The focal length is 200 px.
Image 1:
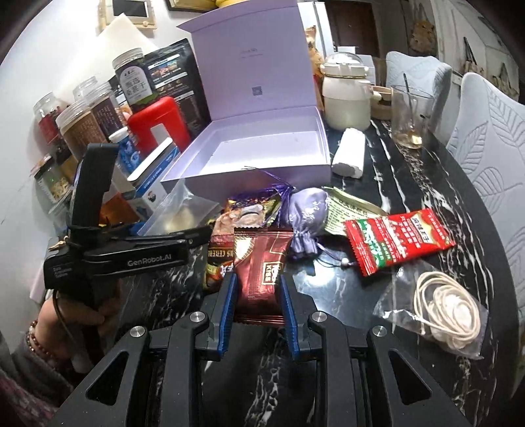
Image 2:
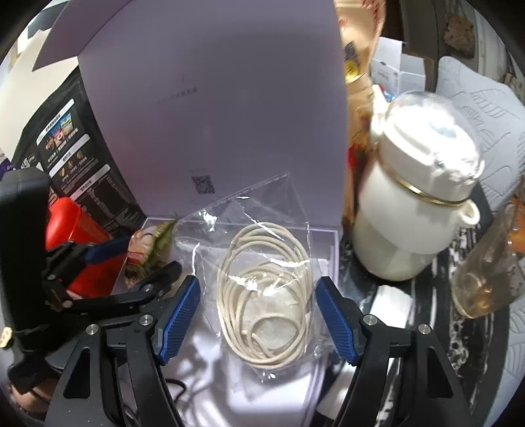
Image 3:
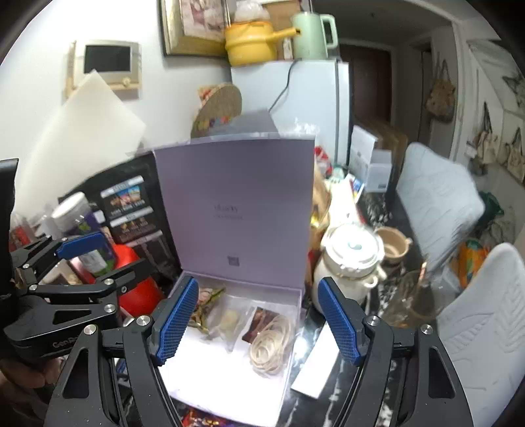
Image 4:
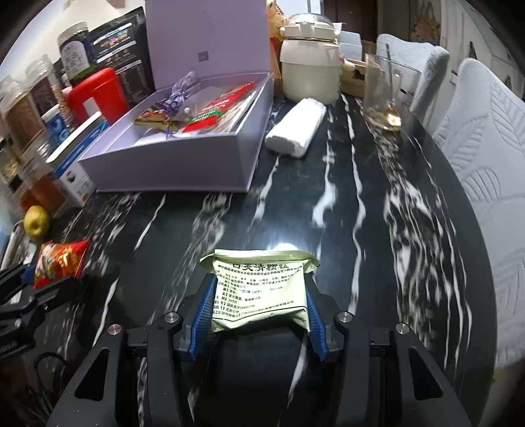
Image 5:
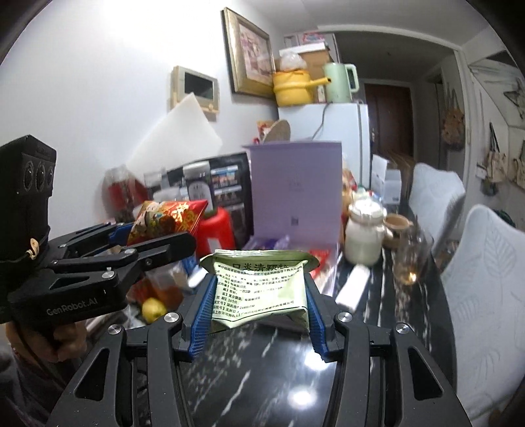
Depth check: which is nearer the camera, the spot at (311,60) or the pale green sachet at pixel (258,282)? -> pale green sachet at pixel (258,282)
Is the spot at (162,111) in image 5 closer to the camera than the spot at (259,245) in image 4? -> No
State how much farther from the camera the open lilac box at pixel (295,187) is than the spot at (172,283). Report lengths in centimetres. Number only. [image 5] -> 11.0
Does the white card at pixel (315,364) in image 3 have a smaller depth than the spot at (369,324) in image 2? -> No
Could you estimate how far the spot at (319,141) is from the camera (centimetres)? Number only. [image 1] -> 32.0
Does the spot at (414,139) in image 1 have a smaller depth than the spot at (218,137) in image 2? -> No
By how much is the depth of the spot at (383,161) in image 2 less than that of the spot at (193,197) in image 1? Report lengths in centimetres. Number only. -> 10.7
